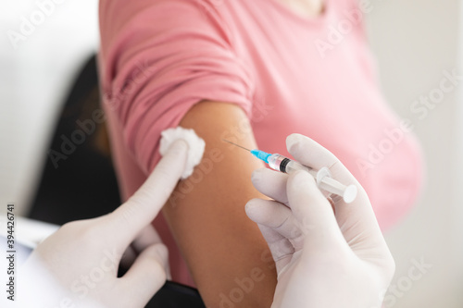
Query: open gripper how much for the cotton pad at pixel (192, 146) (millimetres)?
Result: 38 mm
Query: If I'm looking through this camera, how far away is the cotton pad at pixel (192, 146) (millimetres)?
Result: 499 mm
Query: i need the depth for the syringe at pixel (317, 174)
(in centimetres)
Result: 43.0 cm
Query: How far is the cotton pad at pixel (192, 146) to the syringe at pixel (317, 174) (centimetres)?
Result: 11.9 cm
